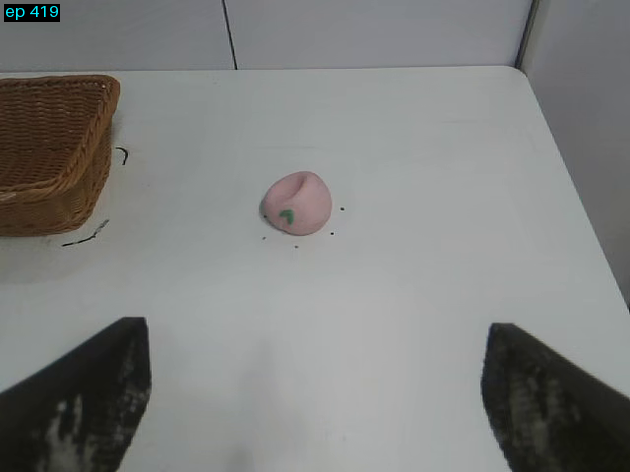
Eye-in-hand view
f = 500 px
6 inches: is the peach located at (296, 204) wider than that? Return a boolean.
false
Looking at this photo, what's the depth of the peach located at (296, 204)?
18.2 inches
